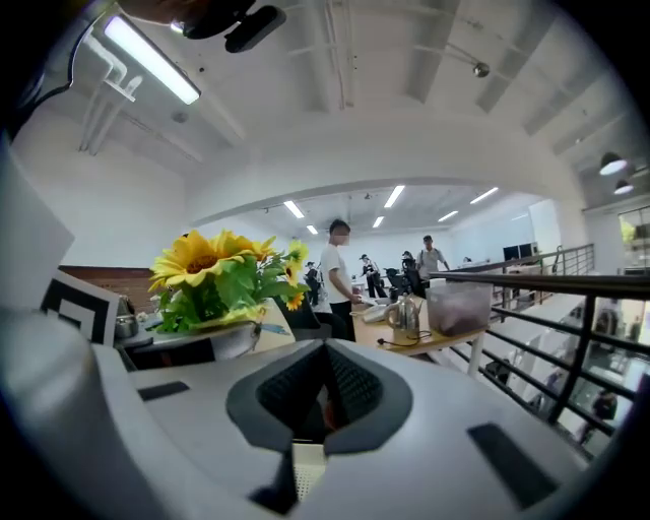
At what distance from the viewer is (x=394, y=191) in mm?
3449

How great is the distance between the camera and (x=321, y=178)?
169.9 centimetres

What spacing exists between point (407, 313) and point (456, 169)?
2.131m

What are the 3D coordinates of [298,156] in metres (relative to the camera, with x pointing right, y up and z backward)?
(-0.335, 1.363, -1.745)

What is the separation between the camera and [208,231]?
2.569 m

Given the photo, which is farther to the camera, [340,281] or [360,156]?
[360,156]

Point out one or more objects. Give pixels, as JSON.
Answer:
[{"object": "flowers", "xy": [219, 279]}]

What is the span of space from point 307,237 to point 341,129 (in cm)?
452.1

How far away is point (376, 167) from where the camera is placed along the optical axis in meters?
1.616

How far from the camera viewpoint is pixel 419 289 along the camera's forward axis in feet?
6.101

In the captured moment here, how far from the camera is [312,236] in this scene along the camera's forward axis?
5.998 metres

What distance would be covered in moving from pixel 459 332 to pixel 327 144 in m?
2.273

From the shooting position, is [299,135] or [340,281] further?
[299,135]

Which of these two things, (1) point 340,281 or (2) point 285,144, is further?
(2) point 285,144

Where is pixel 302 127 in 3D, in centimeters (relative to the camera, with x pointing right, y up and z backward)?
(-30.6, 189.0, -173.6)

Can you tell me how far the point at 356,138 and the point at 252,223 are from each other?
3498 millimetres

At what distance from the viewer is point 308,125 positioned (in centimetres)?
172.5

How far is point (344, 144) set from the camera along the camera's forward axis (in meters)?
1.669
